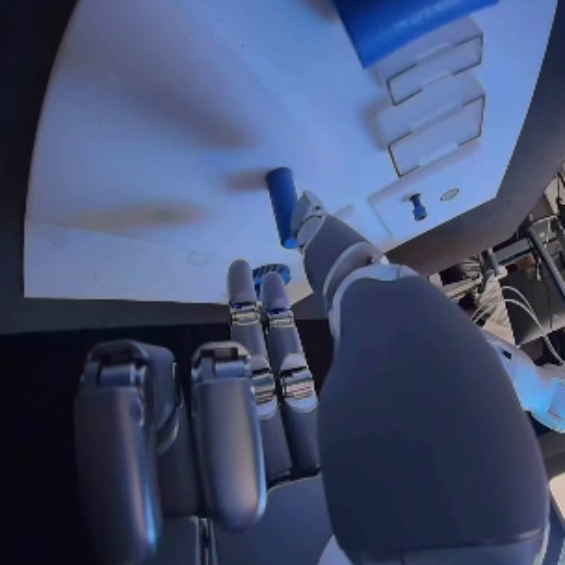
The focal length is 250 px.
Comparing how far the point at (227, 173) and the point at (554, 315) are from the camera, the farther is the point at (554, 315).
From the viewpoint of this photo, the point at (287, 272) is 30 centimeters away.
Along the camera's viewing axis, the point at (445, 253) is 47 centimeters out.
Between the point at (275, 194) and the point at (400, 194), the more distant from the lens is the point at (400, 194).
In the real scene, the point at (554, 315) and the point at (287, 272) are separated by 155 centimeters, point to point.
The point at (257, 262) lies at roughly 28 centimeters from the camera.
